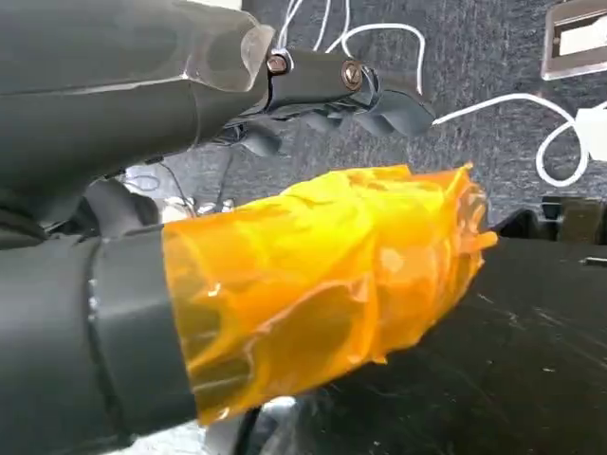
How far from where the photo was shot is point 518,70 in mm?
573

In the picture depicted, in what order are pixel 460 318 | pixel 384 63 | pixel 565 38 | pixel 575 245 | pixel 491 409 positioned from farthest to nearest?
pixel 384 63 > pixel 565 38 > pixel 575 245 > pixel 460 318 > pixel 491 409

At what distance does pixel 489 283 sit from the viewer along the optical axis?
0.138m

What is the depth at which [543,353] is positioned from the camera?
0.099 metres

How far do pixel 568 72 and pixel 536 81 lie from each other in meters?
0.041

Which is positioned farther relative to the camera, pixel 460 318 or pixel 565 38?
pixel 565 38

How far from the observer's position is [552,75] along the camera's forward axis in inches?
21.11

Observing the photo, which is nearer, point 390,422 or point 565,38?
point 390,422

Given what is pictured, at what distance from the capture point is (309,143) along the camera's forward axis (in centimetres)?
88.3

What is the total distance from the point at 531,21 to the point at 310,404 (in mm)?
663

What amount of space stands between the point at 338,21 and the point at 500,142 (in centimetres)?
46.5

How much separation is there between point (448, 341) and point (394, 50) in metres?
0.740

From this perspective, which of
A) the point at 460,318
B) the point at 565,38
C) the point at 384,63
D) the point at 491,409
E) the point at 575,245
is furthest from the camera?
the point at 384,63

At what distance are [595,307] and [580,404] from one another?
4.1 centimetres

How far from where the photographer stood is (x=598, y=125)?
0.408 metres

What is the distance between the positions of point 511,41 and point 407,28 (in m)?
0.207

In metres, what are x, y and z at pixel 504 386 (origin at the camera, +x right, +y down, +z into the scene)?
(0.048, 0.038, 0.093)

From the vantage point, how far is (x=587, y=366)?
9.2 cm

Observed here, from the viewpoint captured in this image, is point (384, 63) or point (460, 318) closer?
point (460, 318)

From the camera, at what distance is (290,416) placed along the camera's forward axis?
0.108 metres

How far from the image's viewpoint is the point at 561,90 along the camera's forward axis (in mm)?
528

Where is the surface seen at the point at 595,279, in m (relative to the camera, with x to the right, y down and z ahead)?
(0.097, 0.017, 0.128)

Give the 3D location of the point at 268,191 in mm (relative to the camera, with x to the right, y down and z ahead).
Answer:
(-80, -85, 963)
